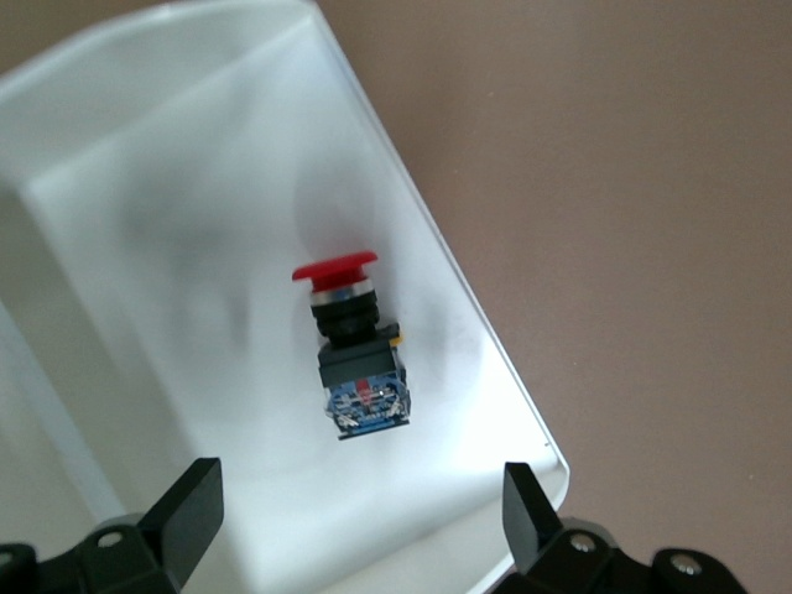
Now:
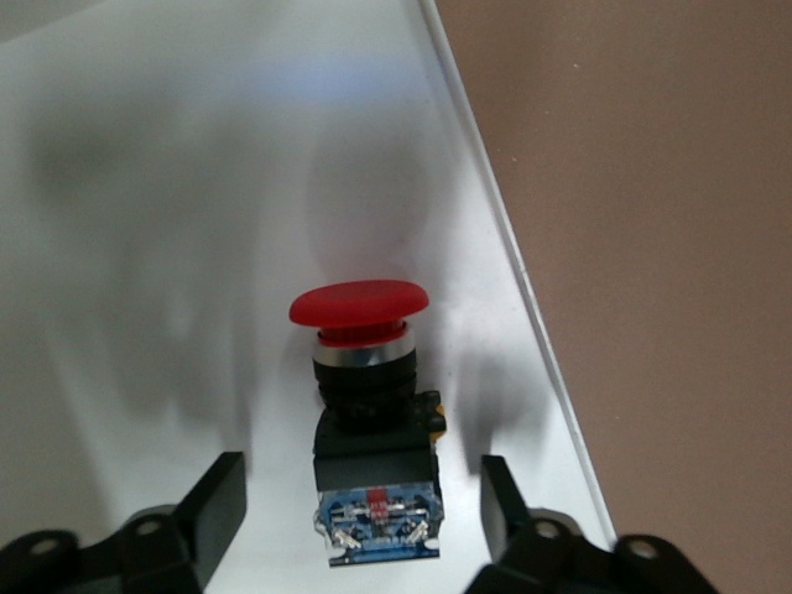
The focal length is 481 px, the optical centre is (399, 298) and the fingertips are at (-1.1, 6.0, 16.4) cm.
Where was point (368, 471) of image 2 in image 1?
[354, 370]
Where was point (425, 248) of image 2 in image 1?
[376, 232]
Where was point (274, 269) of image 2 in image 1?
[278, 258]
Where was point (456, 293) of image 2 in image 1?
[400, 262]
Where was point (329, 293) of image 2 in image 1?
[315, 262]
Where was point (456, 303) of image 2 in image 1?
[401, 268]
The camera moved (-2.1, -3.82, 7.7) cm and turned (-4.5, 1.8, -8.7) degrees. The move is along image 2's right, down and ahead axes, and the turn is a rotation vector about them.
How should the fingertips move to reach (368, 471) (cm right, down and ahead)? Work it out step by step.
In image 1: (354, 370)
Lens distortion: small
Without the rotation = (354, 370) rotated by (4.5, -1.8, 8.7) degrees = (332, 323)
Shift in y = 323 - 471 = -148 px
Pixels from centre = 323 - 298 = 25 px
Depth = (focal length × move down - pixels from centre × move ahead) / shift = (481 × (-3.82) - 25 × 7.7) / (-148) = (-1837.42 - 192.5) / (-148) = -2029.92 / (-148) = 13.7 cm
Right of the camera = (x - centre x) × depth / focal length = (368 - 399) × 13.7 / 481 = -0.9 cm
Down from the camera = (y - centre y) × depth / focal length = (471 - 298) × 13.7 / 481 = 4.9 cm
Offset = (right, down, depth) - fingertips = (-0.9, 4.9, 13.7) - (-1.1, 6.0, 16.4) = (0.2, -1.1, -2.7) cm
Would closing now pinch that exact spot? maybe
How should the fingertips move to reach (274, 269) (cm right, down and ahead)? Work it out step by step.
In image 1: (278, 258)
Lens distortion: small
Without the rotation = (278, 258) rotated by (4.5, -1.8, 8.7) degrees = (271, 200)
Shift in y = 200 - 269 = -69 px
Pixels from centre = 200 - 298 = -98 px
Depth = (focal length × move down - pixels from centre × move ahead) / shift = (481 × (-3.82) - (-98) × 7.7) / (-69) = (-1837.42 - (-754.6)) / (-69) = -1082.82 / (-69) = 15.7 cm
Right of the camera = (x - centre x) × depth / focal length = (274 - 399) × 15.7 / 481 = -4.1 cm
Down from the camera = (y - centre y) × depth / focal length = (269 - 298) × 15.7 / 481 = -0.9 cm
Offset = (right, down, depth) - fingertips = (-4.1, -0.9, 15.7) - (-1.1, 6.0, 16.4) = (-3.0, -6.9, -0.7) cm
Would closing now pinch that exact spot? no
